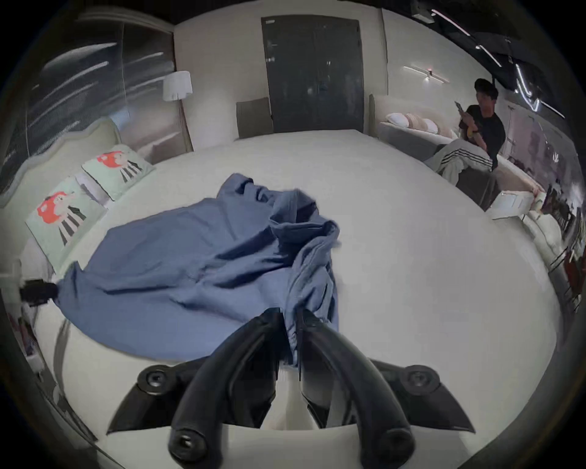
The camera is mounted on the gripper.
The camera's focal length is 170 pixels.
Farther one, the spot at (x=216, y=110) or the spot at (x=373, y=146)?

the spot at (x=216, y=110)

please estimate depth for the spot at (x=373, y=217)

27.9 centimeters

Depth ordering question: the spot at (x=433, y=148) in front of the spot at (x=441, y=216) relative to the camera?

no

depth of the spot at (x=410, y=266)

19.6 centimeters

